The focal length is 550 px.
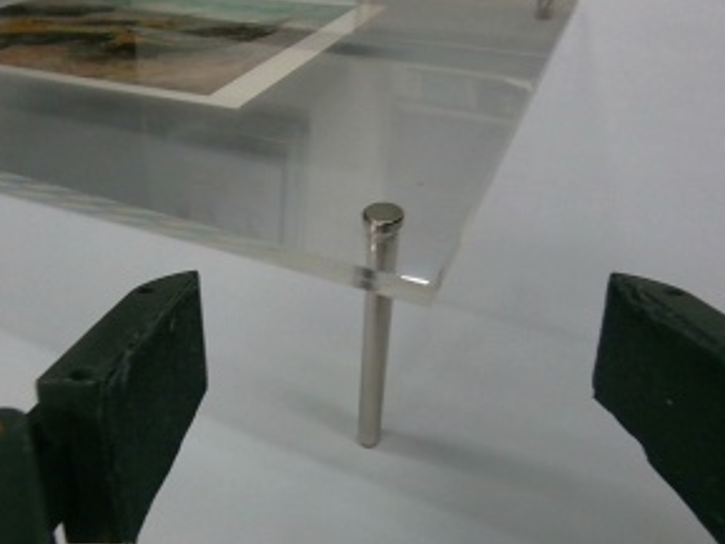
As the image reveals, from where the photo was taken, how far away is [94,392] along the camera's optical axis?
2.45 inches

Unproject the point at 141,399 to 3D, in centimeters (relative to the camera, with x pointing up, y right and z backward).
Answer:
(-1.7, -2.9, -7.2)

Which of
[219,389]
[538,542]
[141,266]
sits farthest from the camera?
[141,266]

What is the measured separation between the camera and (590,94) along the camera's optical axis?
0.226 meters

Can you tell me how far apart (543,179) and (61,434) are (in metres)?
0.176

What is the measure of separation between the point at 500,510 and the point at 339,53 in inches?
6.30

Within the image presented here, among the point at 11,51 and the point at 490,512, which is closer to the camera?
the point at 490,512

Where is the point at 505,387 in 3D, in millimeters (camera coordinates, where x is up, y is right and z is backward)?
(-32, 39, -150)

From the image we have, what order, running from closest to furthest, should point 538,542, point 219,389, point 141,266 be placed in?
point 538,542 < point 219,389 < point 141,266

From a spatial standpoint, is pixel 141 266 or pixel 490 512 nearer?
pixel 490 512

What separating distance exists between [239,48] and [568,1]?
6.85 inches

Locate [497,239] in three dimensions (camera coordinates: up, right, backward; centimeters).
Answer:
(1.1, 4.5, -18.2)

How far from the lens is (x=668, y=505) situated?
0.421 ft

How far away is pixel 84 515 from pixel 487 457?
0.100m

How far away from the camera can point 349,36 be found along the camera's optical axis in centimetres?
21.7

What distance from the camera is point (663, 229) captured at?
0.179 metres

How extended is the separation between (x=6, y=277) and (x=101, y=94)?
0.078 meters

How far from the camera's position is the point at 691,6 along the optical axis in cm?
26.2

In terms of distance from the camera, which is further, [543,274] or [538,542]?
[543,274]

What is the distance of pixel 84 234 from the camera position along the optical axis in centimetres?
20.1

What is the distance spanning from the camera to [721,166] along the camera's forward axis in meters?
0.194

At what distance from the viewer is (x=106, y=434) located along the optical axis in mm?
64

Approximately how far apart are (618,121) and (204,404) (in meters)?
0.184
